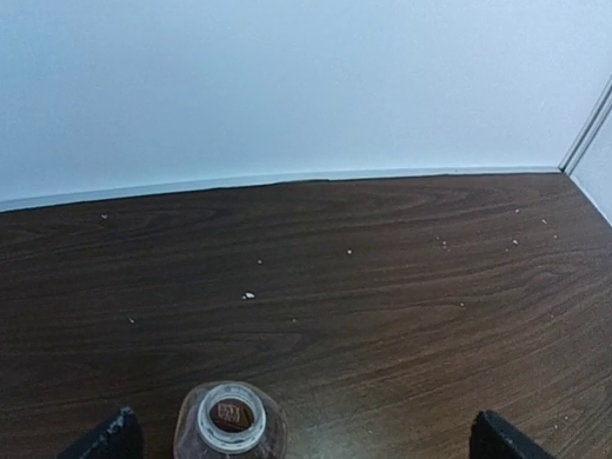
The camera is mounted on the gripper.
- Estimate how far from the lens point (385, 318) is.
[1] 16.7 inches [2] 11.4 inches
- 1
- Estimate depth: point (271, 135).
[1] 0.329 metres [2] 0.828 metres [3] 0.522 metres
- 3
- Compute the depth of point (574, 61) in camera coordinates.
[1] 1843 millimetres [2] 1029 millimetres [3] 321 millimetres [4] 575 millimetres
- 4
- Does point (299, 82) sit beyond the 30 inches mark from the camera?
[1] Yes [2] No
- 2
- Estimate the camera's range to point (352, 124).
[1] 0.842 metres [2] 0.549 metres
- 2
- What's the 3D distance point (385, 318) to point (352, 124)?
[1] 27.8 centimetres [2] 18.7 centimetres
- 1
